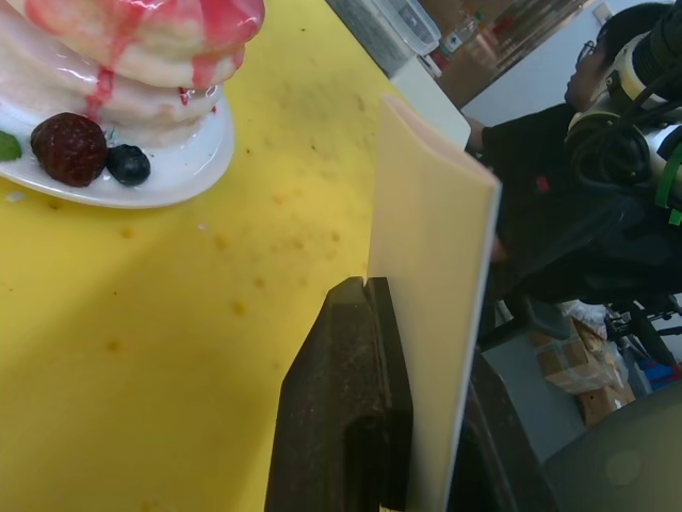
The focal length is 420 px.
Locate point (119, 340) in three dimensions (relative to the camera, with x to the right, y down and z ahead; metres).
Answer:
(-0.059, 0.023, 0.111)

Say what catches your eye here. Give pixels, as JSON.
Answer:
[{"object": "matchbox", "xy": [432, 309]}]

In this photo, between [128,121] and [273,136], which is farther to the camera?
[273,136]

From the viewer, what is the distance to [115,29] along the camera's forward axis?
99 millimetres

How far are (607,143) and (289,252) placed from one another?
222 millimetres

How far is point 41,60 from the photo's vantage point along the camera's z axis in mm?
103

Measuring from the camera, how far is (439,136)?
67 millimetres

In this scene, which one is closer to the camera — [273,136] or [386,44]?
[273,136]

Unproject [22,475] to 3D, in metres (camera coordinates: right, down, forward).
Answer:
(-0.063, 0.044, 0.083)

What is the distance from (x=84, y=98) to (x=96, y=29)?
0.066 ft

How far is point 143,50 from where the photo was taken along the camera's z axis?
10.5 centimetres

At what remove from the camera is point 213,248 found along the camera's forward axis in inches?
5.88

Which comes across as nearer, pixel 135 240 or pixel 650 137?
pixel 135 240

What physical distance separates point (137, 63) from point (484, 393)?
0.11m

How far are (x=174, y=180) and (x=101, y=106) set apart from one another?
31mm

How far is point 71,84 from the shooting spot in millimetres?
107

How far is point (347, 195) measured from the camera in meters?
0.24

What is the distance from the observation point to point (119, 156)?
0.12 metres
